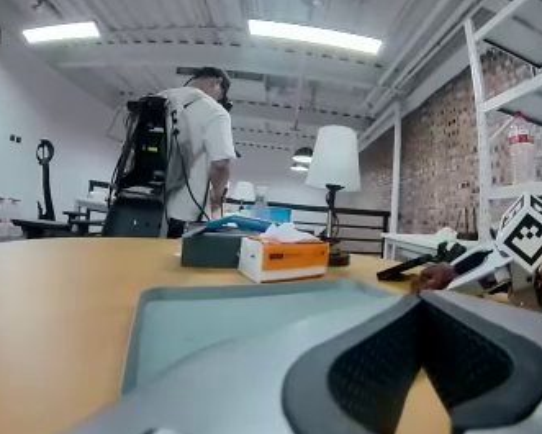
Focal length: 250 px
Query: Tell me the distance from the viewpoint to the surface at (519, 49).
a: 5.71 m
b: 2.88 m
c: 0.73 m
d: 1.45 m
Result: c: 0.73 m
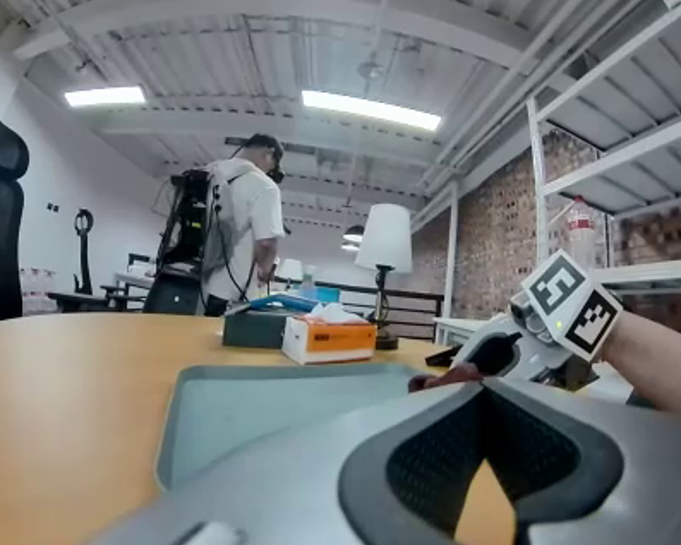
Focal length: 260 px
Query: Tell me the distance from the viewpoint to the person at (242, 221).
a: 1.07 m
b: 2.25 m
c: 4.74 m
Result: a: 1.07 m
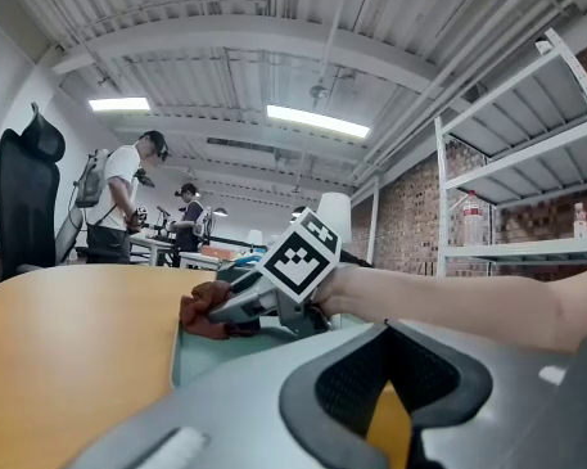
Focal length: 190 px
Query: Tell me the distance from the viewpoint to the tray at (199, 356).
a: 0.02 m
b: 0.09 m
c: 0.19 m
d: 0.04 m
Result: c: 0.19 m
